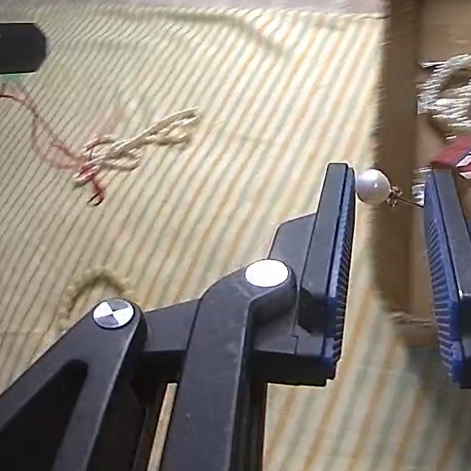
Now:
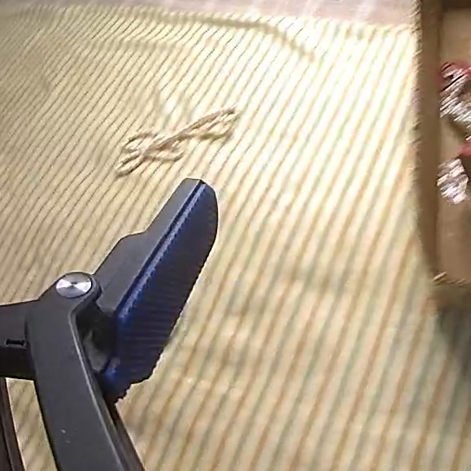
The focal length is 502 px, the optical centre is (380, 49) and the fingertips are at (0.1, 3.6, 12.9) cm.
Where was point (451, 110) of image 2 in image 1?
[431, 106]
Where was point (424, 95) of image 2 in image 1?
[390, 92]
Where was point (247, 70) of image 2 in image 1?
[211, 68]
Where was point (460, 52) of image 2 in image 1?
[442, 41]
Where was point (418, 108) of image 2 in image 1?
[383, 108]
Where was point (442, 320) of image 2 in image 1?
[414, 354]
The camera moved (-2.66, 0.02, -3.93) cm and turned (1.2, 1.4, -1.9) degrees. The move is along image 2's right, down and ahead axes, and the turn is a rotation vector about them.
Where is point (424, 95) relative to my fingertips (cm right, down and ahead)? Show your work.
In image 1: (390, 92)
Lens distortion: small
With the camera's turn undone = (390, 92) rotated by (-1.2, -1.4, 1.9) degrees = (376, 103)
Disparity in x = 376 - 424 = -48 px
Pixels from centre = 376 - 380 = -4 px
Depth = (focal length * move right - pixels from centre * move ahead) / disparity = (502 * (-2.66) - (-4) * (-3.93)) / (-48) = (-1335.32 - 15.72) / (-48) = -1351.04 / (-48) = 28.1 cm
Right of the camera = (x - centre x) * depth / focal length = (424 - 380) * 28.1 / 502 = 2.5 cm
Down from the camera = (y - centre y) * depth / focal length = (95 - 49) * 28.1 / 502 = 2.6 cm
From the fingertips = (right, down, depth) - fingertips = (2.5, 2.6, 28.1) - (0.1, 3.6, 12.9) = (2.4, -1.0, 15.2) cm
Would closing now pinch that exact spot? no
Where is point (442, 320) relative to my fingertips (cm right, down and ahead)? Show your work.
In image 1: (414, 354)
Lens distortion: too large to triangulate
Estimated depth ~ 23.4 cm
Right of the camera ~ 3.2 cm
Down from the camera ~ 14.2 cm
From the fingertips = (right, down, depth) - fingertips = (3.2, 14.2, 23.4) - (0.1, 3.6, 12.9) = (3.1, 10.6, 10.5) cm
Would closing now pinch that exact spot? no
